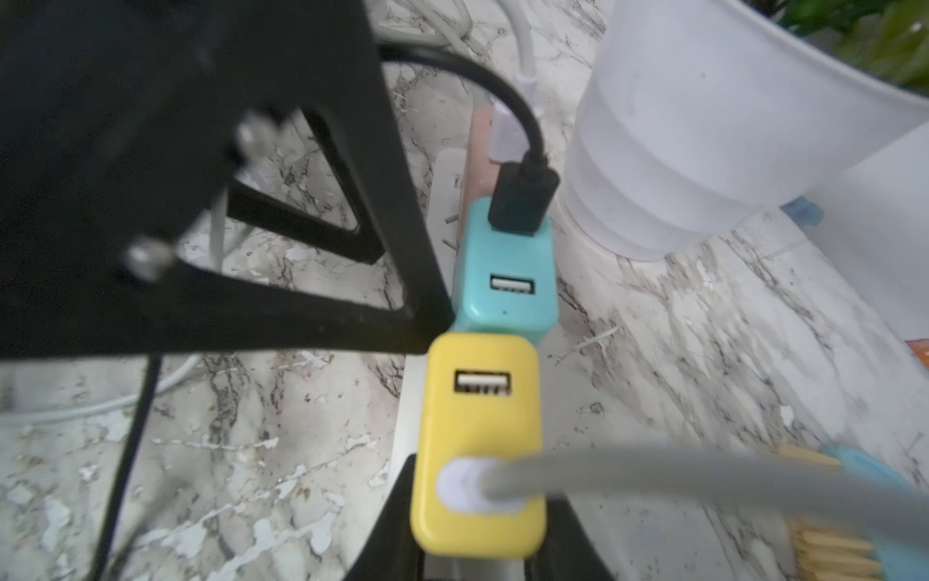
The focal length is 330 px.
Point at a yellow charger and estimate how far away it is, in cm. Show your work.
Position in the image: (482, 406)
Endpoints: (419, 443), (542, 447)
Apparent span = √((542 − 419)² + (447 − 443)²) = 123 px
Physical span ≈ 2.5 cm
Distance from the camera = focal length × physical span / apparent span = 330 × 2.5 / 123 = 6.7 cm
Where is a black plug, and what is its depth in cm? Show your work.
Position in the image: (527, 182)
Endpoints: (495, 185), (548, 203)
Apparent span = √((548 − 495)² + (203 − 185)²) = 56 px
Physical span ≈ 1.3 cm
Distance from the camera = focal length × physical span / apparent span = 330 × 1.3 / 56 = 7.7 cm
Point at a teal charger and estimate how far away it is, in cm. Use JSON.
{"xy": [504, 293], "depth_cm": 7.9}
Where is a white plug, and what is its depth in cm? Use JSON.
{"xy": [462, 497], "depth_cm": 6.2}
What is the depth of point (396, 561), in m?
0.061
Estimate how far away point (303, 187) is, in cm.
17.3
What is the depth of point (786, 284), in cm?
23.0
